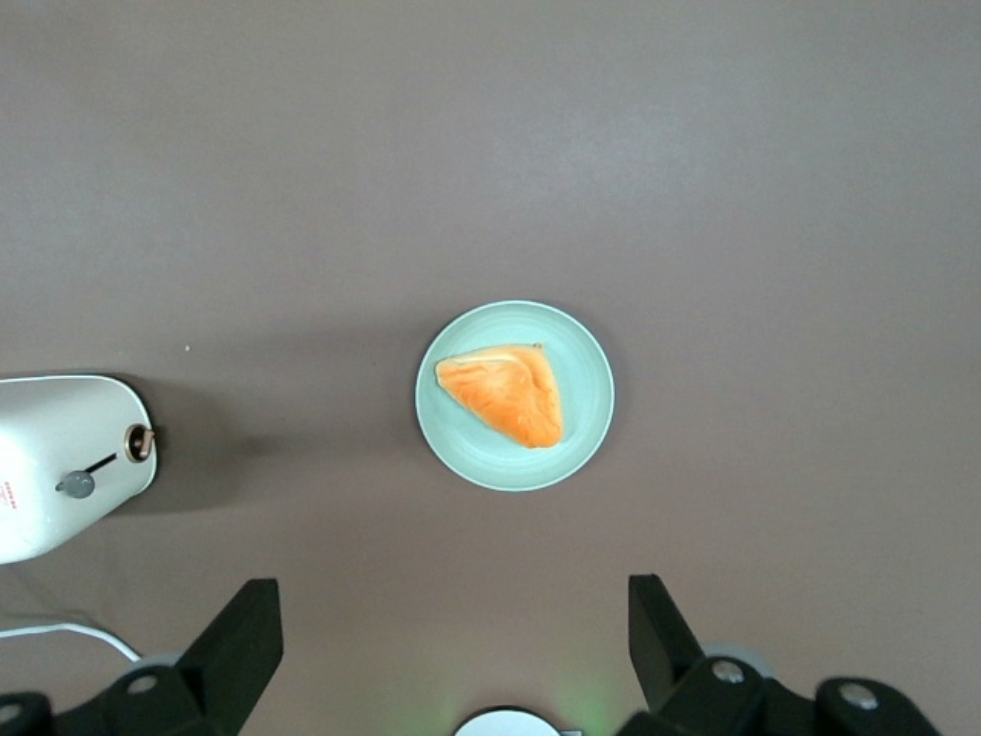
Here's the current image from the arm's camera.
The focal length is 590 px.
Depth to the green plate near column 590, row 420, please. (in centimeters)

Estimated at 61.1 centimeters.

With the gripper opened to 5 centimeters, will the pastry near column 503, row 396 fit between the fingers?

No.

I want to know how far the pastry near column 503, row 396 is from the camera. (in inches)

Estimated at 22.6 inches.

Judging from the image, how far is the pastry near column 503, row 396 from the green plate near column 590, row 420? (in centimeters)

Approximately 10.2 centimeters.

